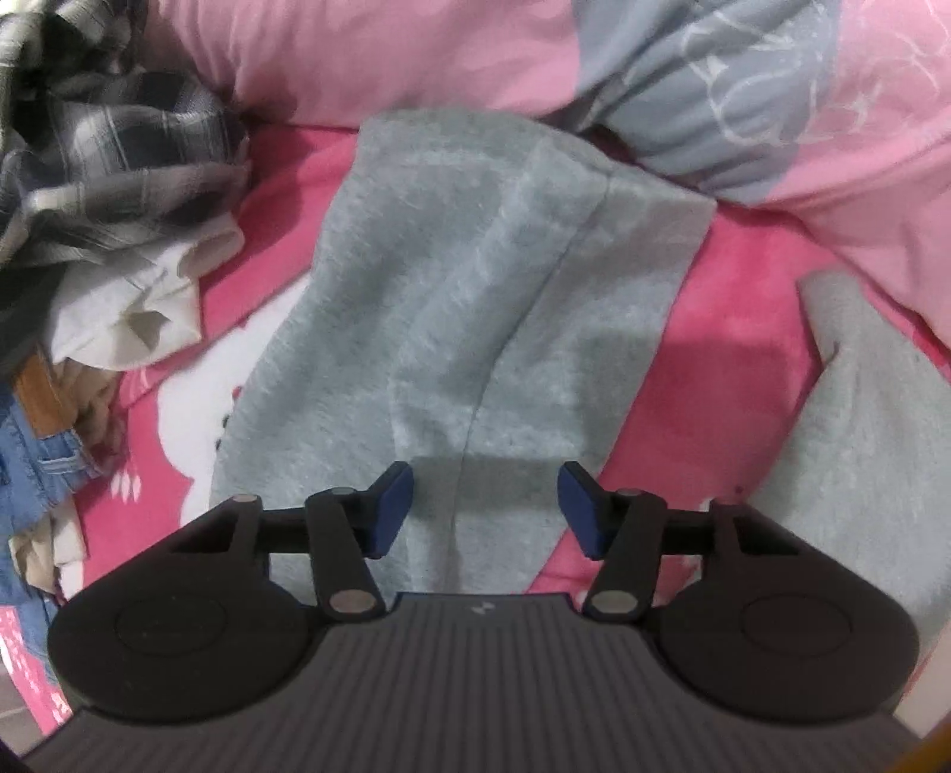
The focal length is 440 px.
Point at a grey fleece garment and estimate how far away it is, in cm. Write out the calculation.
Position in the image: (463, 379)
Opposite edges: (308, 287), (618, 429)
Size in pixels = sqrt((618 - 308)^2 + (429 - 287)^2) = 341 px
Physical size ≈ 13.7 cm
Depth = focal length * physical size / size in pixels = 440 * 13.7 / 341 = 17.7 cm
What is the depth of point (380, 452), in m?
0.168
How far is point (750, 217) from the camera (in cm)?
18.8
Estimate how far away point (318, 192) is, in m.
0.224
